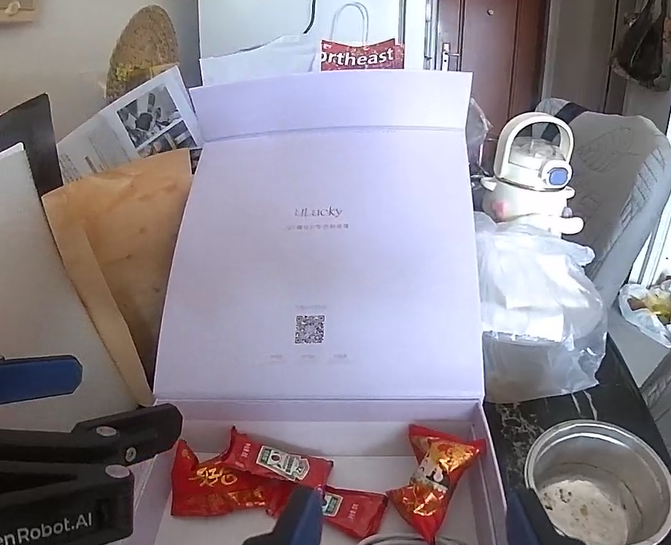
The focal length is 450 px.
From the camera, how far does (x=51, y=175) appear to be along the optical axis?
31.4 centimetres

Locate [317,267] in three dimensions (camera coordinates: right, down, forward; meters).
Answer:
(-0.012, -0.004, 0.310)

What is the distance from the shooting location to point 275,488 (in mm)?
268

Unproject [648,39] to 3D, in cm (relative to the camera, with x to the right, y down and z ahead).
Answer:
(133.2, -120.4, 151.4)

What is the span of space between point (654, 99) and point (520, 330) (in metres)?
2.058

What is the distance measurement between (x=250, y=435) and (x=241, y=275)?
11.2 cm

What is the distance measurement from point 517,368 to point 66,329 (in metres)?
0.348

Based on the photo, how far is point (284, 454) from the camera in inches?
10.89

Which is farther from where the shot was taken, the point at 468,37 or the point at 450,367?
the point at 468,37

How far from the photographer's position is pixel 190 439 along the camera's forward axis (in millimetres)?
300

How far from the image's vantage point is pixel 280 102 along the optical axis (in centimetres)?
35.3

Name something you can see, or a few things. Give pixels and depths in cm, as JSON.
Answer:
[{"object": "white plastic bag", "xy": [532, 311], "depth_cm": 28.1}, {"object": "steel cup", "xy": [600, 486], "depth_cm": 23.8}]

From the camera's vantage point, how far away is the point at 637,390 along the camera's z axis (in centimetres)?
33.2

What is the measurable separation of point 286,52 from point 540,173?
1.409 ft

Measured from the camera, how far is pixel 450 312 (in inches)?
11.24

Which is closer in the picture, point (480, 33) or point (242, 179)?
point (242, 179)

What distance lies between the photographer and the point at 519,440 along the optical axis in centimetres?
29.6

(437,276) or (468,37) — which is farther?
(468,37)
